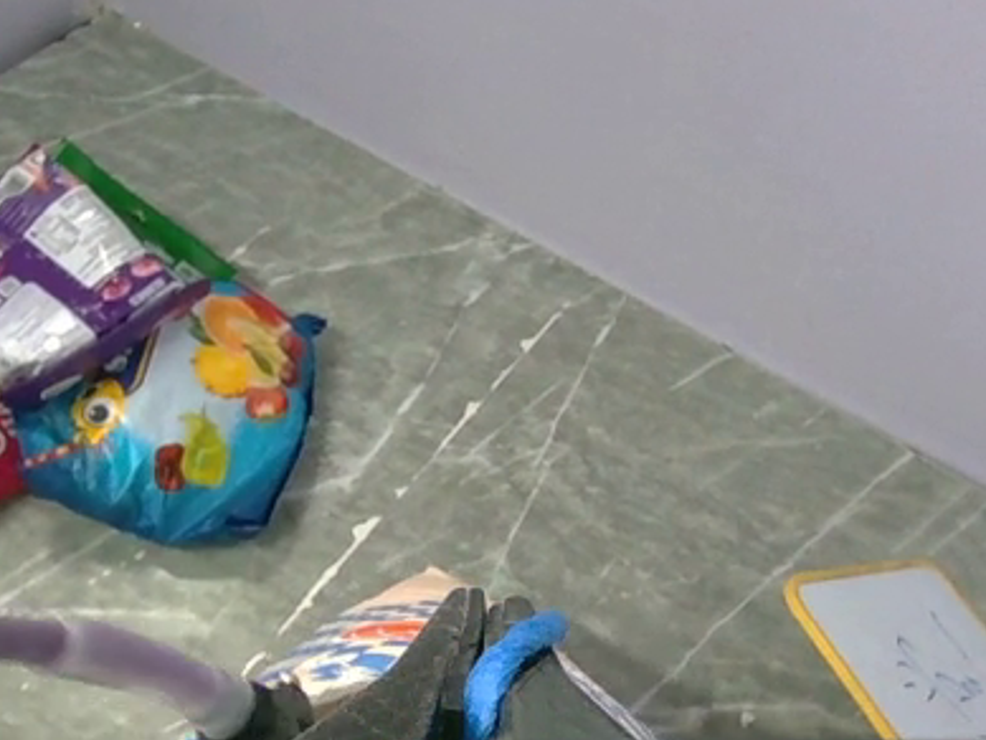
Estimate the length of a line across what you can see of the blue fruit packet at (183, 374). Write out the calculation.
Physical size ≈ 17.4 cm
Endpoints: (116, 526), (226, 278)
Size in the image = √((226 − 116)² + (526 − 278)²) = 271 px
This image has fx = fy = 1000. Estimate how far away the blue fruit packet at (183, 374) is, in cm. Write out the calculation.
Distance = focal length × physical size / size in the image = 1000 × 17.4 / 271 = 64.2 cm
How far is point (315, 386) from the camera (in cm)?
68.8
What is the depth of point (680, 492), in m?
0.68
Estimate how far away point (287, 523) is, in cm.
62.9
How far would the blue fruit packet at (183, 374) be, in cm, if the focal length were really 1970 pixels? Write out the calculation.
Distance = focal length × physical size / size in the image = 1970 × 17.4 / 271 = 126.5 cm
